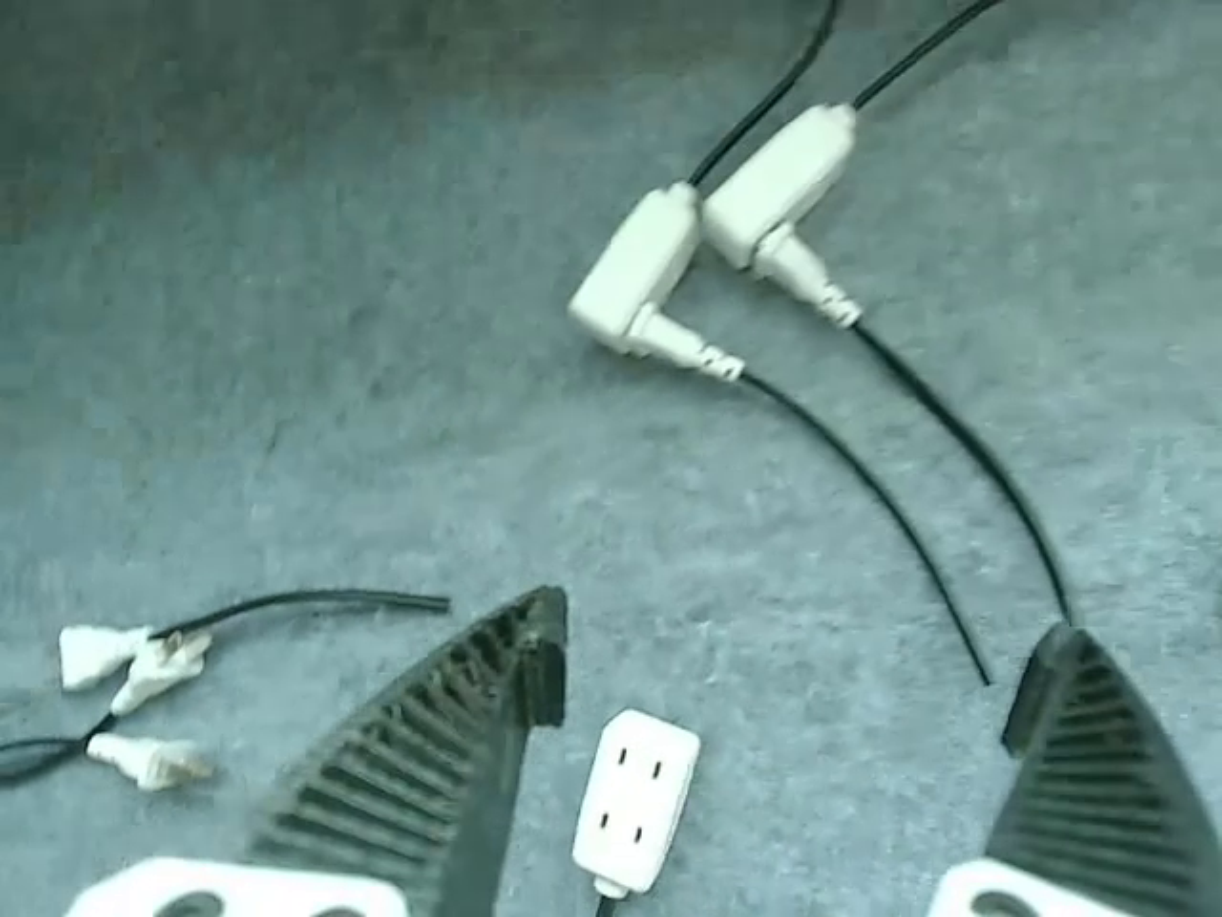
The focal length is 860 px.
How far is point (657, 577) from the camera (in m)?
0.30
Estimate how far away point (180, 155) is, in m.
0.37
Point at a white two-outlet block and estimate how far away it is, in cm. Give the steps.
Pixel: (646, 755)
Edge pixels: (586, 794), (678, 819)
Size in pixels = √((678 - 586)² + (819 - 794)²) = 95 px
True size ≈ 3.1 cm
Depth = focal length · true size / size in pixels = 860 · 3.1 / 95 = 28.1 cm
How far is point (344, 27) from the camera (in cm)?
35.1
